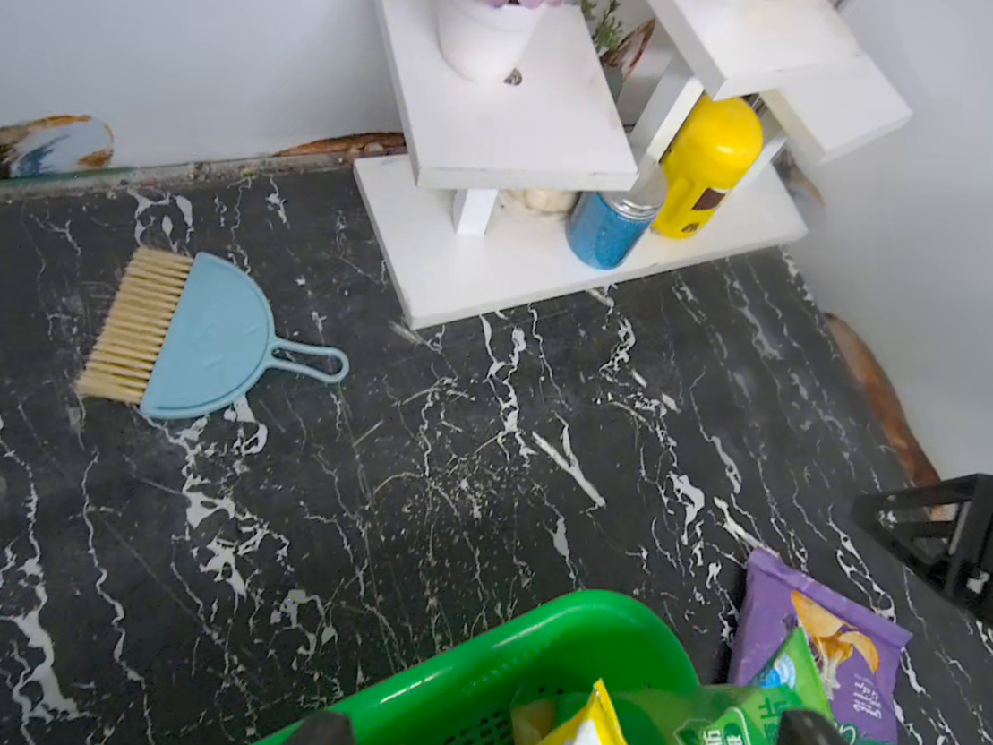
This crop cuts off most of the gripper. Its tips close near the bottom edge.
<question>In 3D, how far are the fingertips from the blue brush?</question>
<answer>428 mm</answer>
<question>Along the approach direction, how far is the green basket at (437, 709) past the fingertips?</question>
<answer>170 mm</answer>
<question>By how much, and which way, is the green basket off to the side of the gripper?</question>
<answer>left 76 mm</answer>
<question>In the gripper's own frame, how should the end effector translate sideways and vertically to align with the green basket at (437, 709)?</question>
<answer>left 76 mm and down 213 mm</answer>
